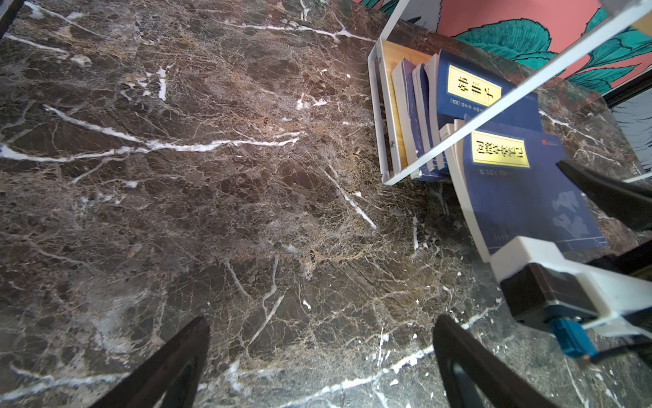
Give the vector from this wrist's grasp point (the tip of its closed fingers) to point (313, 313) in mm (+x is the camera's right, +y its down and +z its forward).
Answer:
(-4, 49, 117)

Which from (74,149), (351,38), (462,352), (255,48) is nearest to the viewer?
(462,352)

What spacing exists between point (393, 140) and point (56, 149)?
12.70 inches

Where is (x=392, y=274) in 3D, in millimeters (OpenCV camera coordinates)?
(79, 78, 248)

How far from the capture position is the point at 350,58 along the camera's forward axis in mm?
349

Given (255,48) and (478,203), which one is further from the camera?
(255,48)

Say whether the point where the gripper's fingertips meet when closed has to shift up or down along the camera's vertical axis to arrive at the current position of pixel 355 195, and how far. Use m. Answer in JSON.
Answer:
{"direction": "up", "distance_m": 0.053}

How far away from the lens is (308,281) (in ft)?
0.721

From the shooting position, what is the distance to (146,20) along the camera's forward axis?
0.862ft

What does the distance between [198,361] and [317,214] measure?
0.558 feet

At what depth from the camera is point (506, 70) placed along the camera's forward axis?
49.5 centimetres

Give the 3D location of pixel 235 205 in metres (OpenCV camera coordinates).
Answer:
(-0.081, 0.008, 0.223)

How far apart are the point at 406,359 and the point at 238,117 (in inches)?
11.51

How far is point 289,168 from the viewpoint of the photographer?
255 millimetres

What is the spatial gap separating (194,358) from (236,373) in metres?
0.122

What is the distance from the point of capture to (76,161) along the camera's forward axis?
195 mm

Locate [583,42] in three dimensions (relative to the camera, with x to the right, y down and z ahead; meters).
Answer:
(0.141, -0.077, 0.122)

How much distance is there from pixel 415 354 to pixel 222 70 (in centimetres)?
35.8

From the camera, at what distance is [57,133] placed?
0.198 meters

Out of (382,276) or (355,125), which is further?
(355,125)

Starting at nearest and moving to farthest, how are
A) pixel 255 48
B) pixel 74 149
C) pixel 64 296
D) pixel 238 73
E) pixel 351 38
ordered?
pixel 64 296 → pixel 74 149 → pixel 238 73 → pixel 255 48 → pixel 351 38

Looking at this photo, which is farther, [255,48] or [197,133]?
[255,48]

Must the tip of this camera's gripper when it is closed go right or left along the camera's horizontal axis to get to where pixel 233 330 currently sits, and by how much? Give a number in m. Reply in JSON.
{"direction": "left", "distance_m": 0.070}

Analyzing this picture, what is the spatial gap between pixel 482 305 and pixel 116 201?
390 millimetres

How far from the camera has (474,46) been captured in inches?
19.81

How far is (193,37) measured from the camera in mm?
274

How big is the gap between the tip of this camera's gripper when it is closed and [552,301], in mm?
136
